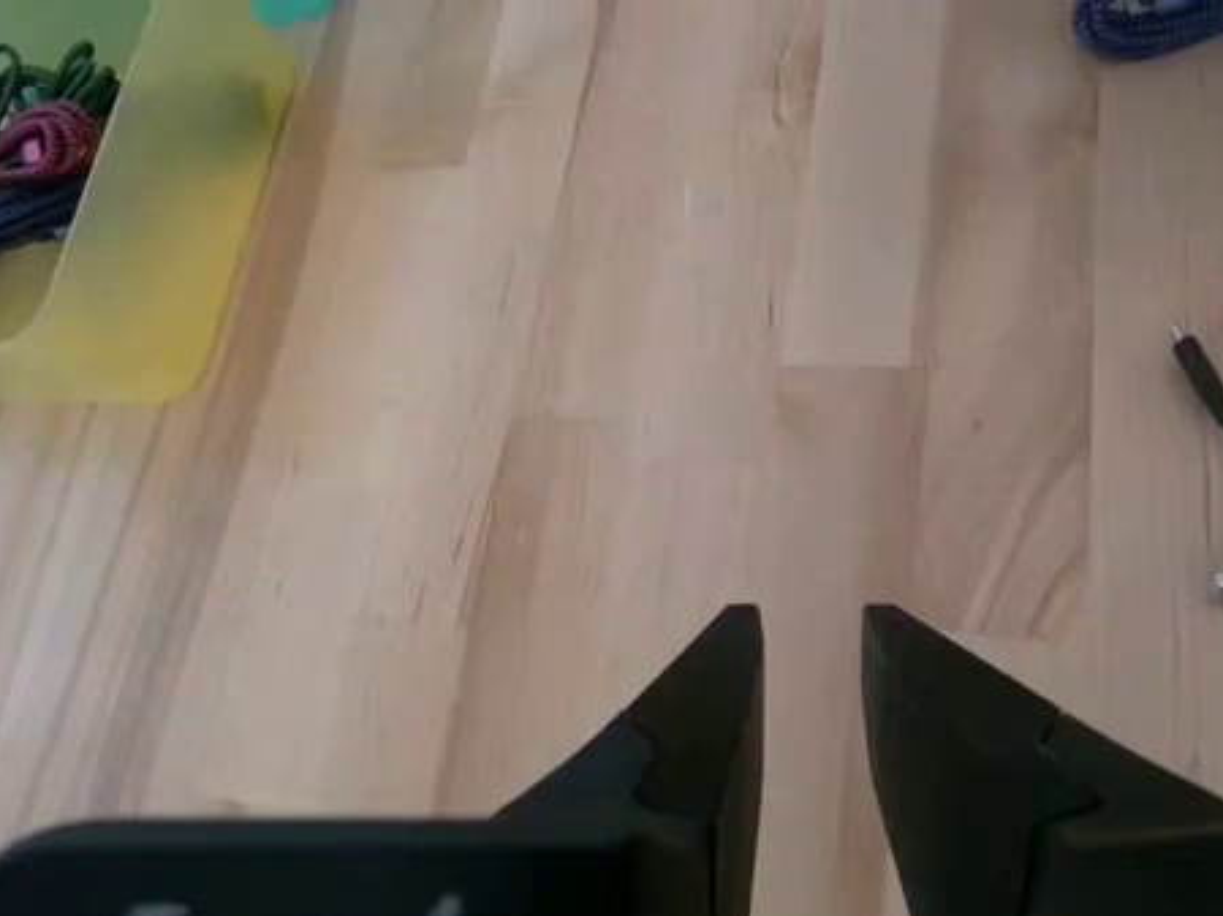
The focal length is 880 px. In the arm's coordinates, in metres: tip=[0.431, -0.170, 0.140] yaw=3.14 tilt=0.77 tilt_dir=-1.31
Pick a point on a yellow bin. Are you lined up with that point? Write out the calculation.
Yellow bin: pixel (80, 322)
Going straight down, the gripper lands at: (904, 762)
Offset right in the picture ~ -0.262 m
Offset up in the picture ~ 0.145 m
Picture right, in the arm's axes = (cos(yaw), sin(yaw)) = (cos(3.14), sin(3.14)) = (-1.000, 0.002)
Picture up, in the arm's axes = (-sin(yaw), cos(yaw)) = (-0.002, -1.000)
Move = offset right * picture right + offset up * picture up = -0.262 * (-1.000, 0.002) + 0.145 * (-0.002, -1.000) = (0.262, -0.146) m
Target = tip + move = (0.431, -0.170) + (0.262, -0.146) = (0.693, -0.316) m
Length of the move = sqrt(0.262**2 + (-0.146)**2) = 0.300 m
Lined up (within 0.02 m)? 0.300 >= 0.02, so no
